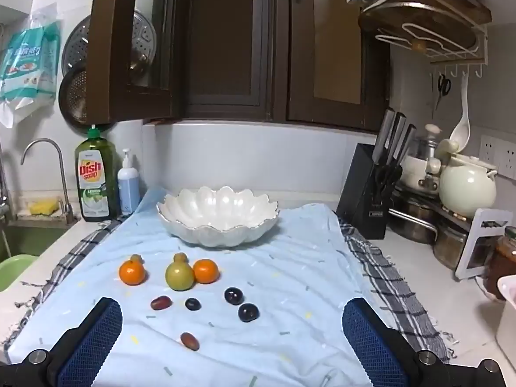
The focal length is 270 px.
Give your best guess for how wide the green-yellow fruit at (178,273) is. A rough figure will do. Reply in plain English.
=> About 47 millimetres.
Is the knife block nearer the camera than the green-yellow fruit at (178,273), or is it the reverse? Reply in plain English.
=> That would be the green-yellow fruit.
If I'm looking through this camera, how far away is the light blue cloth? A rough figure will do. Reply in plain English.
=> The light blue cloth sits about 272 millimetres away.
